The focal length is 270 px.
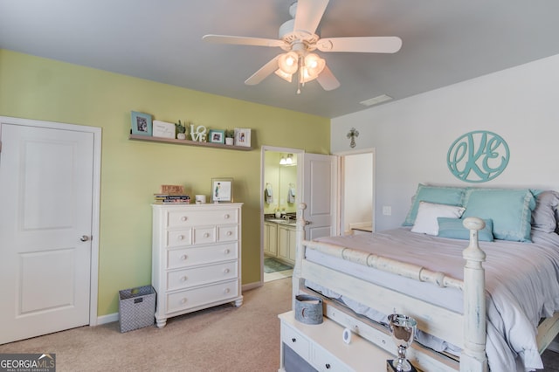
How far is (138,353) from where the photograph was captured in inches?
87.1

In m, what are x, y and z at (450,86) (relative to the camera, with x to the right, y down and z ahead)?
(1.95, -1.13, 3.05)

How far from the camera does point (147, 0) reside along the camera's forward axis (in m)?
1.72

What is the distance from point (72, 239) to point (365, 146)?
3.76 m

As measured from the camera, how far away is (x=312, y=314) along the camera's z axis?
1.84 metres

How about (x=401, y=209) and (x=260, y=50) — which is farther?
(x=401, y=209)

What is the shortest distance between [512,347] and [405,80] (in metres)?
2.59

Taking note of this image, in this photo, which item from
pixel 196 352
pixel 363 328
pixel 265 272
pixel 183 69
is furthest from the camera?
pixel 265 272

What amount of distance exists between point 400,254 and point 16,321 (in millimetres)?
3287

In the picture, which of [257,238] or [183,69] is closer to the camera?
[183,69]

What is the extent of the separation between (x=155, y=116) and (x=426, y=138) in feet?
10.6

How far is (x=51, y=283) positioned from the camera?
251cm

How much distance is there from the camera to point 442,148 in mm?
3129

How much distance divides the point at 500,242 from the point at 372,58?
1882 mm

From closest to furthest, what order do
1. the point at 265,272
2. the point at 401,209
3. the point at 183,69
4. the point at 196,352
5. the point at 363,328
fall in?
the point at 363,328, the point at 196,352, the point at 183,69, the point at 401,209, the point at 265,272

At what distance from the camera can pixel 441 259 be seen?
1.64 meters

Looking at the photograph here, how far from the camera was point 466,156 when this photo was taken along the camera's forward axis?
2.92 m

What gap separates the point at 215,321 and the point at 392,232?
2038mm

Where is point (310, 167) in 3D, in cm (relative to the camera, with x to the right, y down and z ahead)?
(49, -30, 425)

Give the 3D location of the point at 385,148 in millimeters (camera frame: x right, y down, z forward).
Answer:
(1487, -532, 3734)

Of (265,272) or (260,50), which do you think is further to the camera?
(265,272)

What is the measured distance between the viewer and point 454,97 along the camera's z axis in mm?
3016

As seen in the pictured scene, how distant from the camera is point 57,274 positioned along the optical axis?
2.54m
